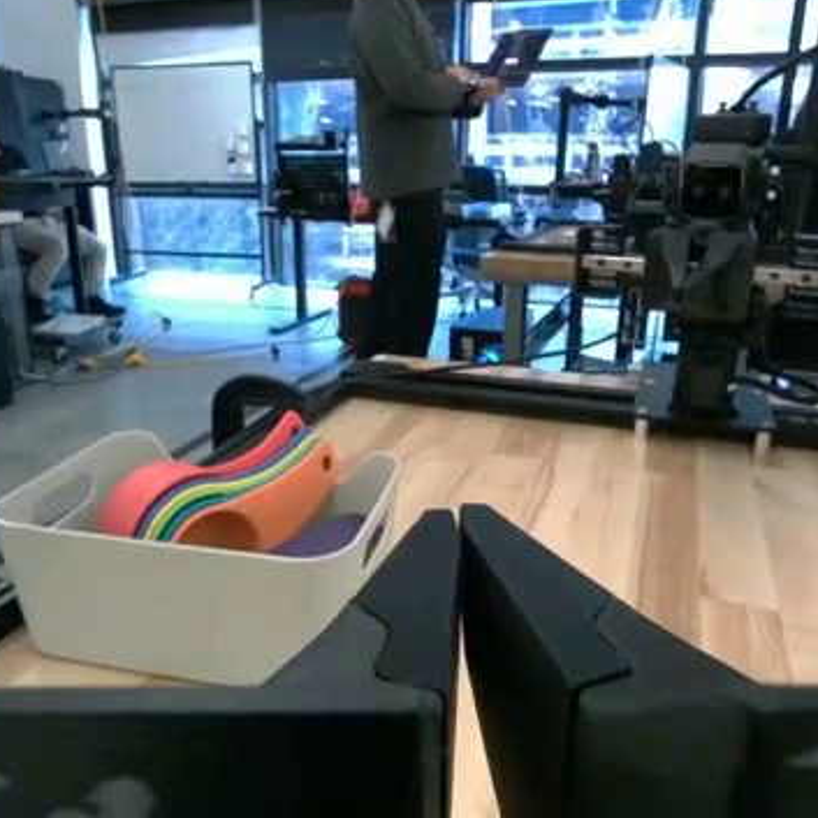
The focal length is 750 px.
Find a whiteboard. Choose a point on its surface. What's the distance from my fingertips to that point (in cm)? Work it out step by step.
Where the fingertips would meet: pixel (452, 539), depth ≈ 11.0 cm
Whiteboard: pixel (181, 103), depth ≈ 514.9 cm
Ahead = object depth - fingertip depth = 514.9 - 11.0 = 503.9 cm
Right of the fingertips ≈ -139.1 cm
Down from the fingertips ≈ -212.1 cm
Distance = √(ahead² + right² + down²) = √(503.9² + (-139.1)² + (-212.1)²) = 564.1 cm
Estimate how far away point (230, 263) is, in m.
5.347
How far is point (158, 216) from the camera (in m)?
5.406
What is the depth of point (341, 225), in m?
4.879
